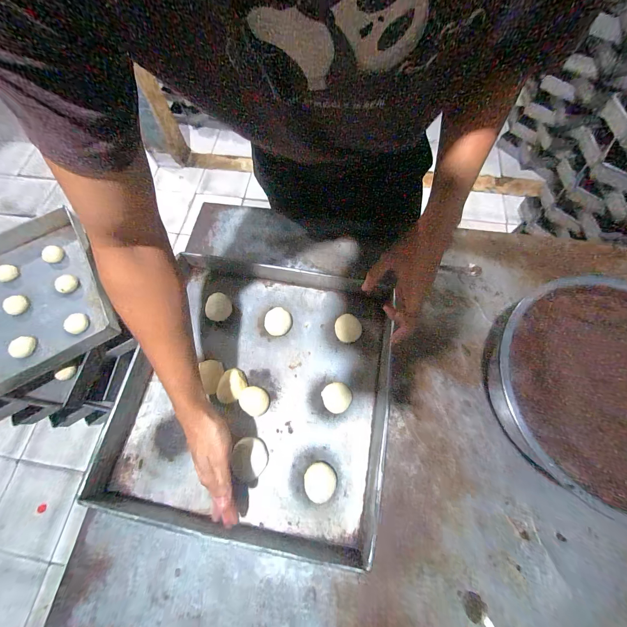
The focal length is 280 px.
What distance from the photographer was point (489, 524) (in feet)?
1.485

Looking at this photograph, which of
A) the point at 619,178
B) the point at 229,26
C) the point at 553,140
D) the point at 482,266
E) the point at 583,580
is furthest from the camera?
the point at 553,140

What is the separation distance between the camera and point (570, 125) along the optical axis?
4.451 feet

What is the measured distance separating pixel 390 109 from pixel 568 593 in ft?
2.763

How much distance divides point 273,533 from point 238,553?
2.32 inches

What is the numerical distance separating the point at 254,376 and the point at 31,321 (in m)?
0.692

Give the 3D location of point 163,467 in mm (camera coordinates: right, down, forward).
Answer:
(-262, 268, 490)

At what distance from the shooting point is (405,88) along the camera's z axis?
51.7 cm

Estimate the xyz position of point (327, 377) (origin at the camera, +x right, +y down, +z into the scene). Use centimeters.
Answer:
(2.6, 12.3, 54.1)

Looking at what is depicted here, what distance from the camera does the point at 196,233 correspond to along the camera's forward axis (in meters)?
0.679

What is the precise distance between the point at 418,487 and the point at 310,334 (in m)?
0.323

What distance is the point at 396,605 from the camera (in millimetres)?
415

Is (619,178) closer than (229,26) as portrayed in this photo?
No

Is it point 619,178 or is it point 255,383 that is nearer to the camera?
point 255,383

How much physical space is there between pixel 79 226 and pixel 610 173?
1890 mm

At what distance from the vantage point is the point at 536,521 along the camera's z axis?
44.3cm

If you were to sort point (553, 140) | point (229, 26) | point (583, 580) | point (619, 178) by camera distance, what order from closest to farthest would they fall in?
point (583, 580) < point (229, 26) < point (619, 178) < point (553, 140)

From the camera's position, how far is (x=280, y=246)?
650 mm

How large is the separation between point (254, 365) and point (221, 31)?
0.593 m

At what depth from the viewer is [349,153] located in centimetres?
60.1

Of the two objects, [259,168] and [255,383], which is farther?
[259,168]

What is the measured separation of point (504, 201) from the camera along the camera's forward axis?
162.9 cm

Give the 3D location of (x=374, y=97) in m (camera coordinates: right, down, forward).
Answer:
(0.117, -0.416, 0.540)
